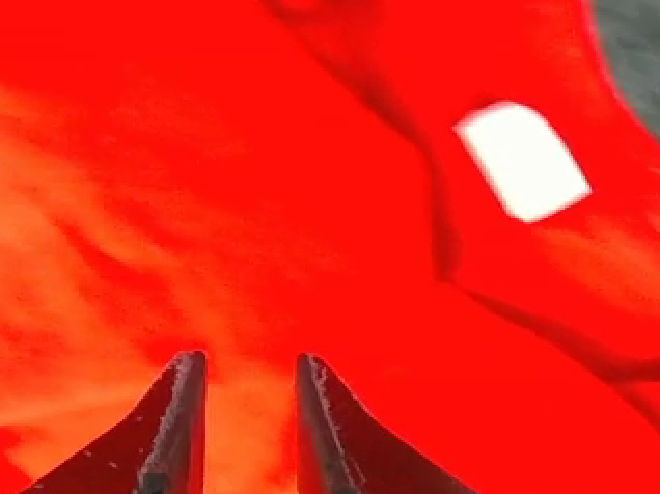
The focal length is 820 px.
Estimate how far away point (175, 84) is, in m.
0.185
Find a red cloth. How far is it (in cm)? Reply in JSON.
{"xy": [113, 104], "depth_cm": 18.8}
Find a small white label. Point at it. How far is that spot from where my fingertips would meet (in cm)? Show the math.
Where the fingertips would meet: at (247, 374), depth ≈ 14.9 cm
Small white label: at (528, 165), depth ≈ 18.9 cm
Ahead = object depth - fingertip depth = 18.9 - 14.9 = 4.0 cm
Right of the fingertips ≈ 6.5 cm
Down from the fingertips ≈ -4.3 cm
Distance = √(ahead² + right² + down²) = √(4.0² + 6.5² + (-4.3)²) = 8.8 cm
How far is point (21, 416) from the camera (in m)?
0.217
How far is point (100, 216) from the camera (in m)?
0.202
